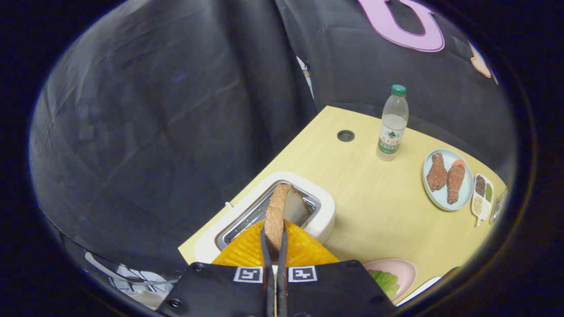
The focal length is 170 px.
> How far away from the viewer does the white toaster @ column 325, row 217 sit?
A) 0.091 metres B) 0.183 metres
B)
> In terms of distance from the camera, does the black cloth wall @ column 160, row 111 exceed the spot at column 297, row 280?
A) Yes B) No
A)
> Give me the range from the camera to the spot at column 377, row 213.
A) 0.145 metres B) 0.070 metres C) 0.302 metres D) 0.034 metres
C)
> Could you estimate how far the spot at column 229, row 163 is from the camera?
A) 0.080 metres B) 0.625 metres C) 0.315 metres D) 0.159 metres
B)
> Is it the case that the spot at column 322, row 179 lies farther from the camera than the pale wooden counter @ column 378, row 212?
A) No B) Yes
B)
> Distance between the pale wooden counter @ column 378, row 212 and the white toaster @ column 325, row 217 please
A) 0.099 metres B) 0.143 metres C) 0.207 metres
C)
